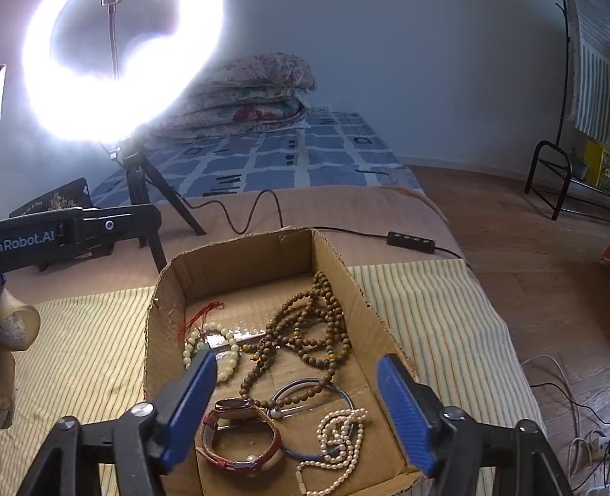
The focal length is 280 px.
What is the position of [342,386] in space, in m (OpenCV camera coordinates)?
(0.032, 0.116, 0.219)

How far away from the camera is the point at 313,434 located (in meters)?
0.183

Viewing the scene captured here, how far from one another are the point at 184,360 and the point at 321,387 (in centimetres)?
13.0

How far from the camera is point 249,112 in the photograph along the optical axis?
1.004 metres

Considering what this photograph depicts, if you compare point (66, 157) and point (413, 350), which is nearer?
point (413, 350)

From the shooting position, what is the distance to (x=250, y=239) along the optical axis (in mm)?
299

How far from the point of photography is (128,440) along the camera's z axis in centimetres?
5.2

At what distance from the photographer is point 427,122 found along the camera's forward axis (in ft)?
4.760

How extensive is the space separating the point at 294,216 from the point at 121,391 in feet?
1.158

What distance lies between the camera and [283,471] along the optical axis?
0.158m

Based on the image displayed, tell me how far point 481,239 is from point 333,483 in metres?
1.101

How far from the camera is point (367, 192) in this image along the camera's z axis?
0.527m

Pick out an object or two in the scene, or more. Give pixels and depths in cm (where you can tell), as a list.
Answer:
- open cardboard box (246, 254): 30.6 cm
- metal bangle (315, 385)
- pearl string (338, 434)
- red-strapped watch (241, 438): 18.0 cm

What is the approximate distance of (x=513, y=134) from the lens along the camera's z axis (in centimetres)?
139.1

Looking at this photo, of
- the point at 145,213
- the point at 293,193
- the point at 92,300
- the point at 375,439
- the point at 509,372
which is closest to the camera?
the point at 145,213

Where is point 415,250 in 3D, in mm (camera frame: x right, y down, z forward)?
(154, 1, 377)

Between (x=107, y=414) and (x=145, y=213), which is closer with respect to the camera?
(x=145, y=213)

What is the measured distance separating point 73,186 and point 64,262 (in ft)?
0.546
